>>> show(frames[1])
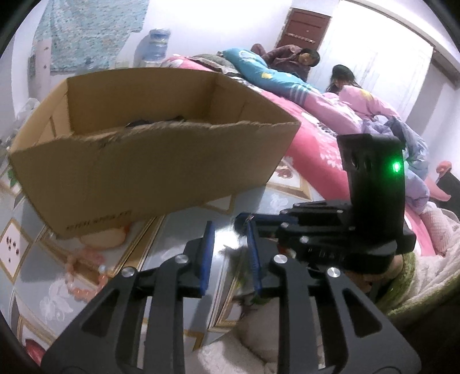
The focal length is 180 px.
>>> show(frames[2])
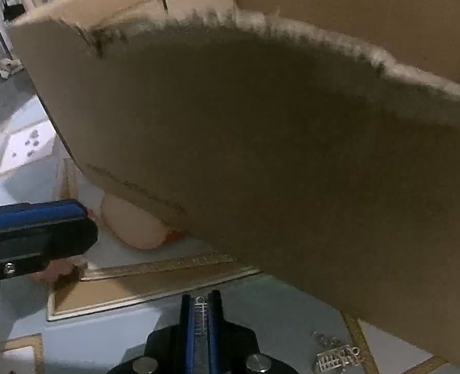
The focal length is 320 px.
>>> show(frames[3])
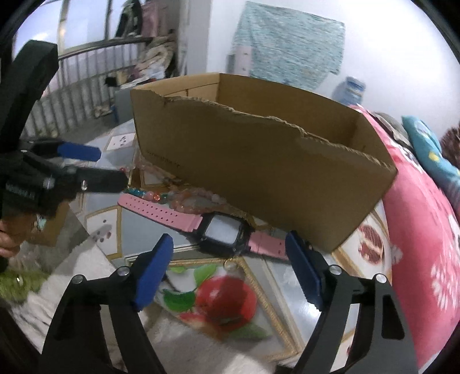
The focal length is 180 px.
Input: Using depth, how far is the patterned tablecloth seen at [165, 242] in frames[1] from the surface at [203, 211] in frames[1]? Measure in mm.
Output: Approximately 58 mm
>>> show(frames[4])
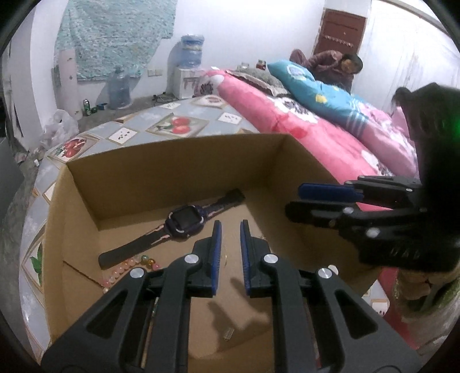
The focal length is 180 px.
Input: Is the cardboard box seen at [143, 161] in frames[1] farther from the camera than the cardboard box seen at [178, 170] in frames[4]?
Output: No
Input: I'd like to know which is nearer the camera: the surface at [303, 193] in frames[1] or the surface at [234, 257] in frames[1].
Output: The surface at [234, 257] in frames[1]
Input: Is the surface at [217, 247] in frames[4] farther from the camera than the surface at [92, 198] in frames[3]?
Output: No
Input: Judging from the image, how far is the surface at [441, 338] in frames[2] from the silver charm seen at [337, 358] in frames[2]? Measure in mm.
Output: Approximately 44 mm
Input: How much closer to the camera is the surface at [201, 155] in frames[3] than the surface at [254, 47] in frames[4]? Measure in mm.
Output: 1562 mm
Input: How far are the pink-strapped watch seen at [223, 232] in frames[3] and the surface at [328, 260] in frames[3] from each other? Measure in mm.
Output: Approximately 114 mm
